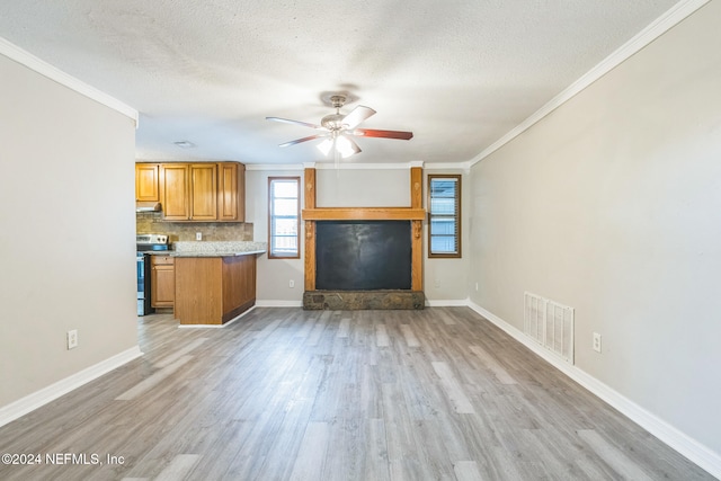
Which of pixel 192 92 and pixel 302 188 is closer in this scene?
pixel 192 92

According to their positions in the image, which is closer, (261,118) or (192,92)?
(192,92)

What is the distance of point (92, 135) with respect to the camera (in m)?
2.60

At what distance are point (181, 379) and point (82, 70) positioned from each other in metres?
2.48

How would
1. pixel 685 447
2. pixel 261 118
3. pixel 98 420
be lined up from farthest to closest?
pixel 261 118
pixel 98 420
pixel 685 447

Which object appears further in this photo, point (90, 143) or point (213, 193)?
point (213, 193)

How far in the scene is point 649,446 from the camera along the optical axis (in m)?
1.70

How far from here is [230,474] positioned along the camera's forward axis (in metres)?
1.51

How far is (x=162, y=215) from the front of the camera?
5188 mm

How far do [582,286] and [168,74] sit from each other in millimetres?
3602

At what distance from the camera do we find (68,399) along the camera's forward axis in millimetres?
2219

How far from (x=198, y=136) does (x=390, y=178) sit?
2938 millimetres

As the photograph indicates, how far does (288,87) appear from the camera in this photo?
2.54m

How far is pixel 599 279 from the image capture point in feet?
7.49

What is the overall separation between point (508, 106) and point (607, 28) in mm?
1121

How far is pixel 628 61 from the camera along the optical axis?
80.1 inches

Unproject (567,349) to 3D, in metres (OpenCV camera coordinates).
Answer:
(1.75, 0.92, 2.63)

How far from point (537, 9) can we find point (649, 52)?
0.82 m

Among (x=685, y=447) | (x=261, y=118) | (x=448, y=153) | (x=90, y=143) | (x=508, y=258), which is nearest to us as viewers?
(x=685, y=447)

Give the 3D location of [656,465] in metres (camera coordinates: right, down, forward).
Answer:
(1.47, 1.12, 1.55)

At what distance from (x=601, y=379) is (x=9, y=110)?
440 cm

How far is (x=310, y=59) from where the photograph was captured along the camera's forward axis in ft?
7.04

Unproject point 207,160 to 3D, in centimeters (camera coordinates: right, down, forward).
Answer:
(-243, -127, 497)
